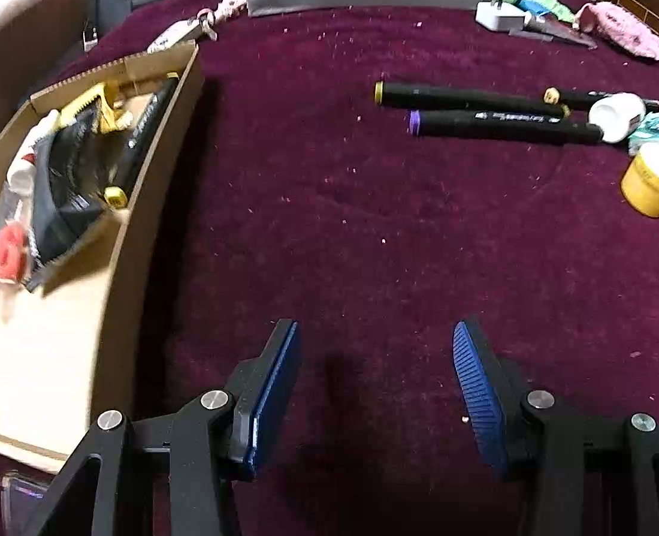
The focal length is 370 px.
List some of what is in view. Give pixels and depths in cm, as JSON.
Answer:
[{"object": "markers", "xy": [491, 117], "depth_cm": 20.1}, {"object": "cardboard tray", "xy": [156, 166], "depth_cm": 17.9}, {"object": "desk", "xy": [372, 219], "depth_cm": 18.1}]

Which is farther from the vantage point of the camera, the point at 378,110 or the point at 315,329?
the point at 378,110

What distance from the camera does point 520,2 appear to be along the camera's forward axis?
34.0 cm

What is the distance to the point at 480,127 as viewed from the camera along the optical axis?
0.668ft

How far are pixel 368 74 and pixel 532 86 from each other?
140 mm

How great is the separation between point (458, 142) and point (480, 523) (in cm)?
20.6

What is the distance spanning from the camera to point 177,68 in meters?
0.258

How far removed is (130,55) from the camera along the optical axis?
33.4 centimetres

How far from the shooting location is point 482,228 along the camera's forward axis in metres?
0.173

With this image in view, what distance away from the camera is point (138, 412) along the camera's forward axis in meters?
0.136

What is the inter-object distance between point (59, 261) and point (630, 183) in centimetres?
33.7

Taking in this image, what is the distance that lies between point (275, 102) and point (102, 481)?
25.0 centimetres

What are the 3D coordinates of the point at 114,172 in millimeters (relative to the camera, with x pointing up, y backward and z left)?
(56, -198, 138)

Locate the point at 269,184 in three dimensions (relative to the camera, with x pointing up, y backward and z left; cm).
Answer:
(4.6, -20.0, 3.4)

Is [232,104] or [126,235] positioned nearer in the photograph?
[126,235]

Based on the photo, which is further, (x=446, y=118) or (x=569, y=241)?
(x=446, y=118)

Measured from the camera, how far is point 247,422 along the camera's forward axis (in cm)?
7.7

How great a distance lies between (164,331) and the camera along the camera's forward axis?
156mm
